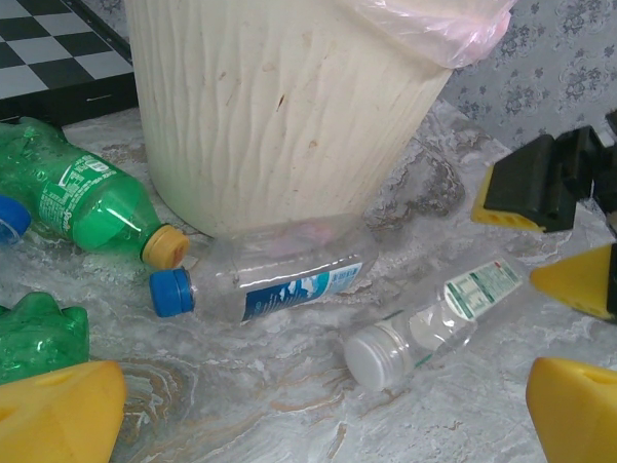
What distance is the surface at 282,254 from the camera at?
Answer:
about 28.3 cm
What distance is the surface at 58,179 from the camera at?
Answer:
about 26.9 cm
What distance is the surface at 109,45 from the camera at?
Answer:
about 40.8 cm
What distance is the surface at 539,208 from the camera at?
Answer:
about 22.2 cm
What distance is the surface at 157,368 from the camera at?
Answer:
about 26.3 cm
